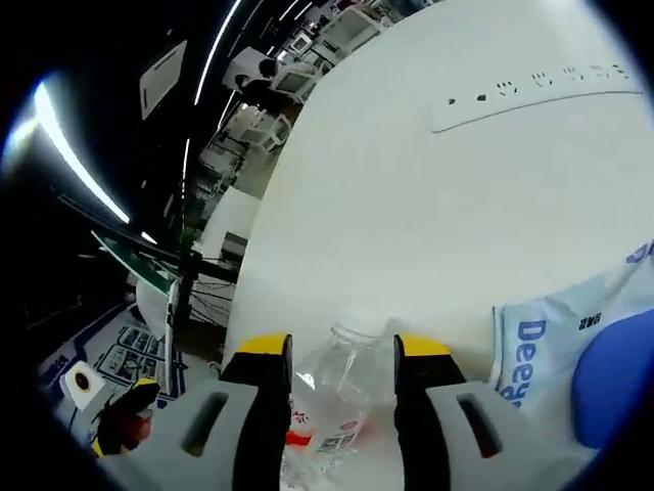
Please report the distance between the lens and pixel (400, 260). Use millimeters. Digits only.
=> 158
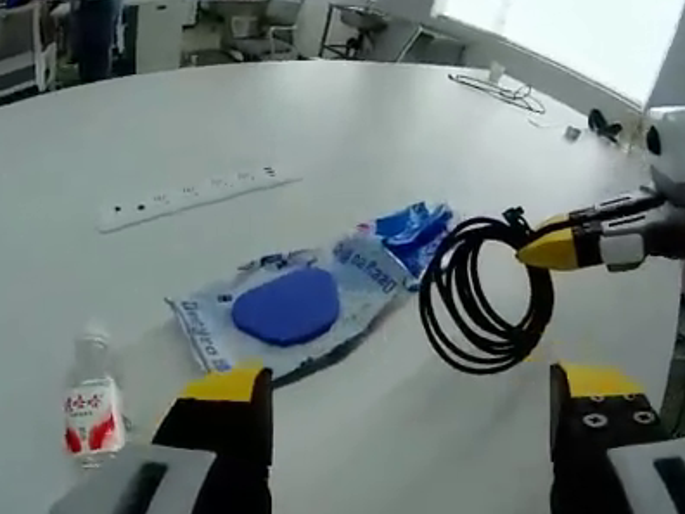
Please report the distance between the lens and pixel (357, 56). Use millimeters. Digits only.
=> 2675
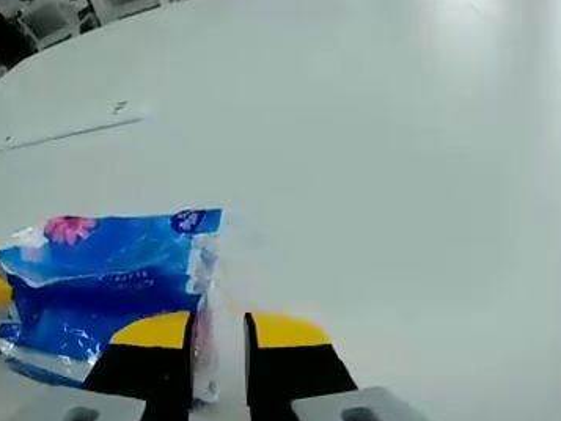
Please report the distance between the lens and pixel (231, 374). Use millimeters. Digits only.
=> 131
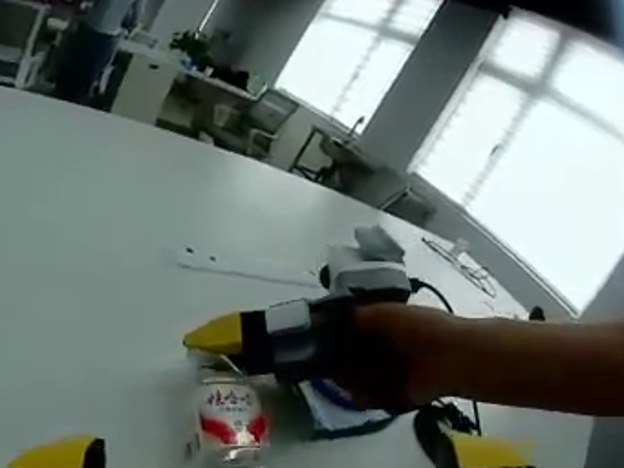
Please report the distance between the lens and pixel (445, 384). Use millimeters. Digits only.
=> 265
